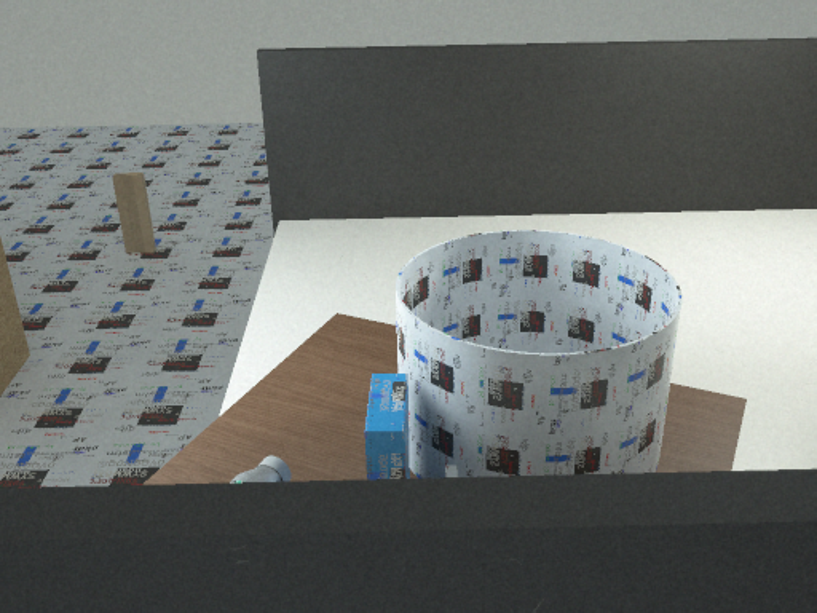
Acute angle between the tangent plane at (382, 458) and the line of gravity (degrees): 0
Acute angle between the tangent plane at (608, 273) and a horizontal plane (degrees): 90
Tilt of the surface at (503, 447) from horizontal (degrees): 90
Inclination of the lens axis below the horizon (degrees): 27
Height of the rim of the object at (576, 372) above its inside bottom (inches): 6
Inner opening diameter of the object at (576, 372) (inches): 10
